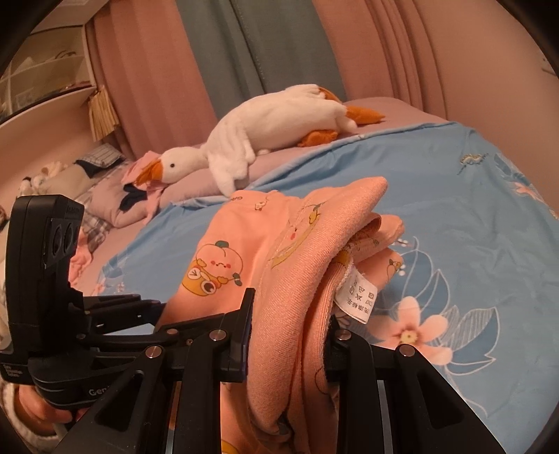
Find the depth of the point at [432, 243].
26.2 centimetres
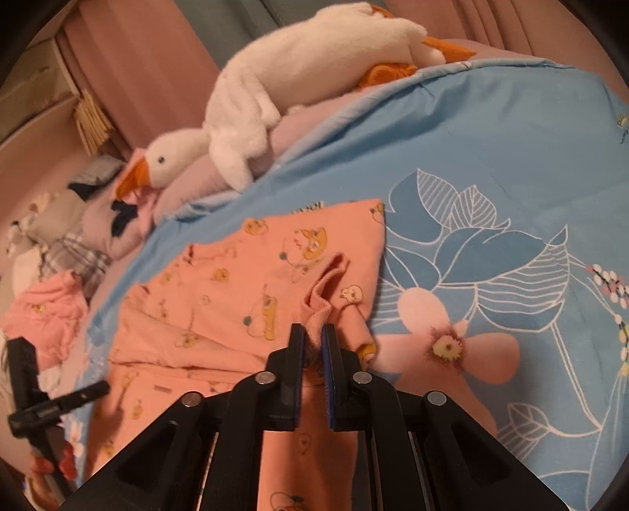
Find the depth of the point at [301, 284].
17.0 centimetres
